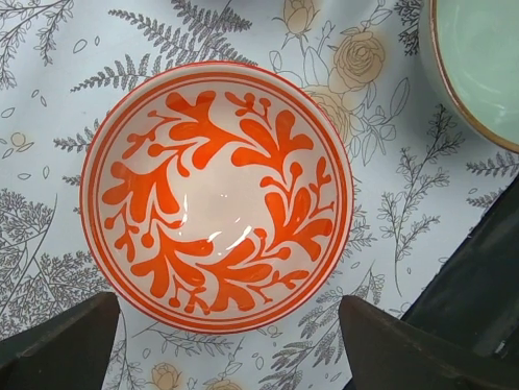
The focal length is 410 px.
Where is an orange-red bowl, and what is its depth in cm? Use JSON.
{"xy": [217, 197], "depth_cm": 21.5}
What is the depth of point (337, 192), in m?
0.178
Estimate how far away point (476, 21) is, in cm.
20.8
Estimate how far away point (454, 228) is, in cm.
24.0
